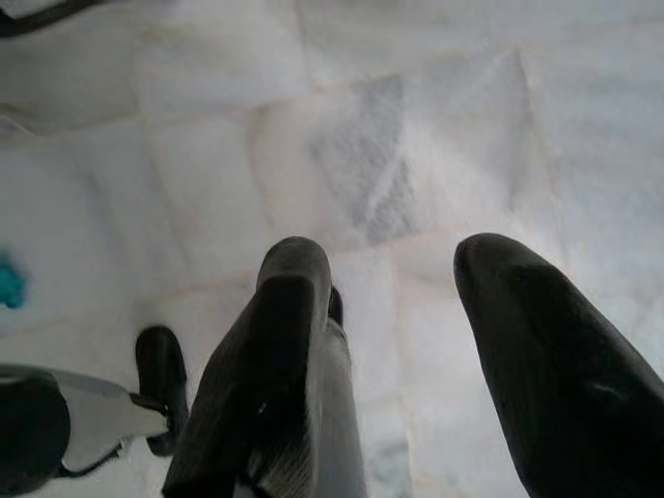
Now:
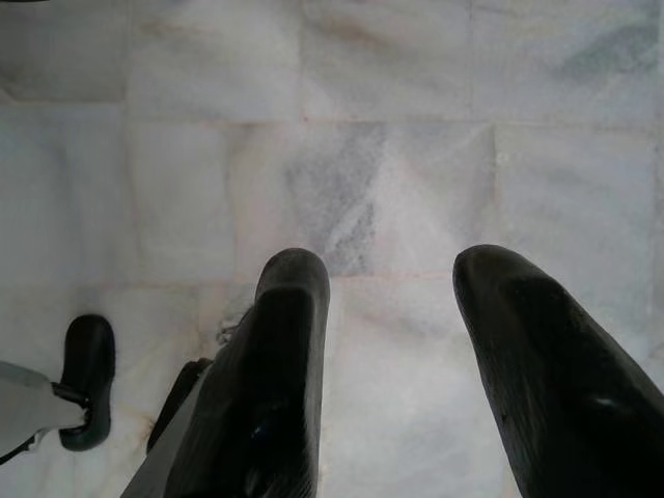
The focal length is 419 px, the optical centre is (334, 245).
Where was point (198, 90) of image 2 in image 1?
[206, 85]
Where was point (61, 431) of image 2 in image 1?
[148, 439]
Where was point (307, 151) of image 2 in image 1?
[327, 121]
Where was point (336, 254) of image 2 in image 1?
[378, 219]
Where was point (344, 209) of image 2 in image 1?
[377, 171]
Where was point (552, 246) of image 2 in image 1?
[607, 163]
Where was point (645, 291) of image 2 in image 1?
out of view
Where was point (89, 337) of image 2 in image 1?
[156, 348]
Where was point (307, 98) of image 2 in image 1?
[315, 66]
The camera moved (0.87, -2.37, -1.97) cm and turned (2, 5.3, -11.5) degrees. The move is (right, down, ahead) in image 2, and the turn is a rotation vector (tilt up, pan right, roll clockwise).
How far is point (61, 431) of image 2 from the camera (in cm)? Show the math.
In image 1: (148, 439)
Lens distortion: small
Without the rotation = (148, 439) rotated by (-2, -5.3, 11.5) degrees = (56, 420)
Parallax in y = 420 − 431 = -11 px
Pixels from centre = 420 − 245 = 175 px
Depth = (focal length × move down − pixels from centre × move ahead) ÷ parallax = (419 × (-2.37) − 175 × (-1.97)) ÷ (-11) = (-993.03 − (-344.75)) ÷ (-11) = -648.28 ÷ (-11) = 58.9 cm
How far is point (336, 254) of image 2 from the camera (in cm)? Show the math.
In image 1: (378, 219)
Lens distortion: small
Without the rotation = (378, 219) rotated by (-2, -5.3, 11.5) degrees = (342, 239)
Parallax in y = 239 − 254 = -15 px
Pixels from centre = 239 − 245 = -6 px
Depth = (focal length × move down − pixels from centre × move ahead) ÷ parallax = (419 × (-2.37) − (-6) × (-1.97)) ÷ (-15) = (-993.03 − 11.82) ÷ (-15) = -1004.85 ÷ (-15) = 67.0 cm
